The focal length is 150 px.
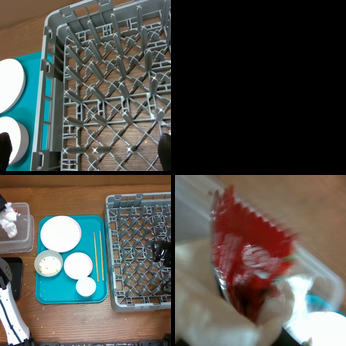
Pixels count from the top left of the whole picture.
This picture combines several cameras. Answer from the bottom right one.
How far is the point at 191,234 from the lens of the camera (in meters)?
0.210

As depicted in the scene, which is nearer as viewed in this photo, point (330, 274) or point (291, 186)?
point (291, 186)

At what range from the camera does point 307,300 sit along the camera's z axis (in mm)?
285

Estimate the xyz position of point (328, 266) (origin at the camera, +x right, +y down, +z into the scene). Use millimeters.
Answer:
(124, 12, 304)

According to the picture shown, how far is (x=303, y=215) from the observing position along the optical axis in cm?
27.1

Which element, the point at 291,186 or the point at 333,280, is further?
the point at 333,280

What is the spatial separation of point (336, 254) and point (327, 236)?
0.127 feet

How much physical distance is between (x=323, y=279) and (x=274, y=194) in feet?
0.575

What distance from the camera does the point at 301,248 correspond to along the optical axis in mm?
279

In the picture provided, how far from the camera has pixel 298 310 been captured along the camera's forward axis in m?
0.273

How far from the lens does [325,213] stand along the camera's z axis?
0.937 ft

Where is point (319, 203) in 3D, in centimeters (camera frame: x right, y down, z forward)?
(10.0, -9.7, 27.9)

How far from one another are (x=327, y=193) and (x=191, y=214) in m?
0.229

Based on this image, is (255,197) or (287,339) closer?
(287,339)

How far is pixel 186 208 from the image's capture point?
0.199m

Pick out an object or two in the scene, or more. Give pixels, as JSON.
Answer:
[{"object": "napkin", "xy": [176, 303]}, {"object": "red packet", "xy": [247, 256]}]

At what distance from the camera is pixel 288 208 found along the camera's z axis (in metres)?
0.260

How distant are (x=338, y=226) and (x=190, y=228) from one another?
0.836 feet
